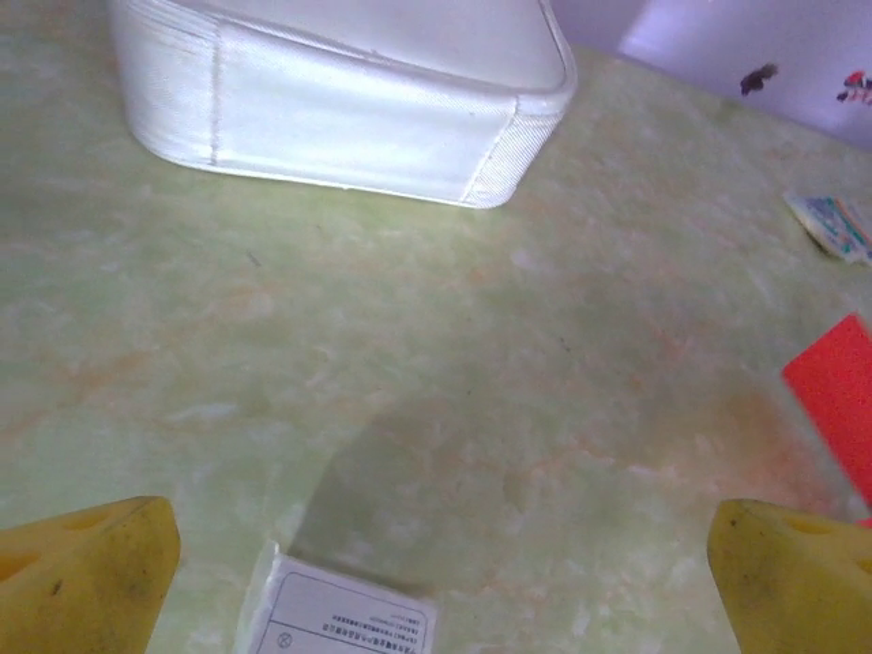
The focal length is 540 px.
Input: Please say if the small white packet located at column 301, row 609 is on the left or right of the tool.
Options: left | right
Output: left
Input: Along the gripper's pointing direction, would the small white packet located at column 301, row 609 lie beyond a 0.8 inches advance?
Options: Yes | No
Output: Yes
